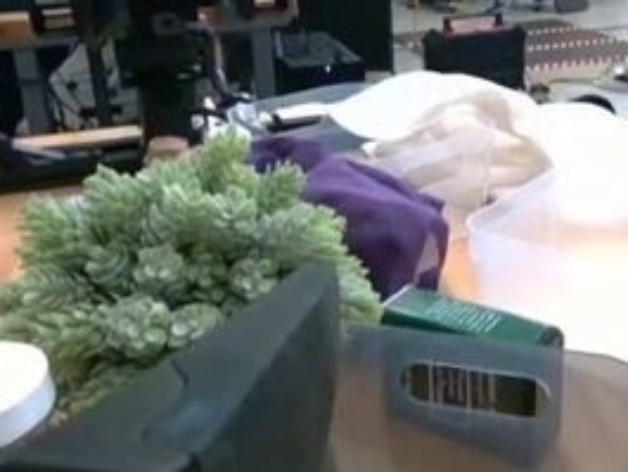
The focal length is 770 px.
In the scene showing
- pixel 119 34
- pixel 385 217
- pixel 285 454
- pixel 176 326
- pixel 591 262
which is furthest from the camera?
pixel 119 34

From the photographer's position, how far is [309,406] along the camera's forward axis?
0.297ft

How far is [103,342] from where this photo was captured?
292 mm

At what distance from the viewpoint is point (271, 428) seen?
7.7 cm

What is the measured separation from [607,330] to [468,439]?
14.4 centimetres

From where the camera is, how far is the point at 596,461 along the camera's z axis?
0.284 m

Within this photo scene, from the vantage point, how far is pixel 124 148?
821mm

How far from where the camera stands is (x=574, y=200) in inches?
21.41

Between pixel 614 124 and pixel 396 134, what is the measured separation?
7.13 inches

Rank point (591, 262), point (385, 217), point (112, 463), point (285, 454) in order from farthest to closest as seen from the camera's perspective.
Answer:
point (591, 262), point (385, 217), point (285, 454), point (112, 463)

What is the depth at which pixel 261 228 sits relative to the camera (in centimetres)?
30.3

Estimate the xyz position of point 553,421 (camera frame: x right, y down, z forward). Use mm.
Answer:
(91, 70, 287)

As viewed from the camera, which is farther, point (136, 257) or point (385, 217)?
point (385, 217)

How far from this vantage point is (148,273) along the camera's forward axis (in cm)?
28.6

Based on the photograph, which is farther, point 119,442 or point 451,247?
point 451,247

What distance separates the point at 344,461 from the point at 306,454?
253mm

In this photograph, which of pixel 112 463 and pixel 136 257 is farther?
pixel 136 257

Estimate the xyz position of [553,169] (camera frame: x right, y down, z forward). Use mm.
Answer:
(176, -49, 546)

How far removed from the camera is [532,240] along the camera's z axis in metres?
0.485

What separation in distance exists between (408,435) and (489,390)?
42 millimetres

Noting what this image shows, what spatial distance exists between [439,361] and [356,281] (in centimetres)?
5.4

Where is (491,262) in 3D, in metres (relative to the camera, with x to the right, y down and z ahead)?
(0.101, 0.015, 0.426)

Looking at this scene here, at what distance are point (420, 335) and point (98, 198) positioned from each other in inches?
5.26
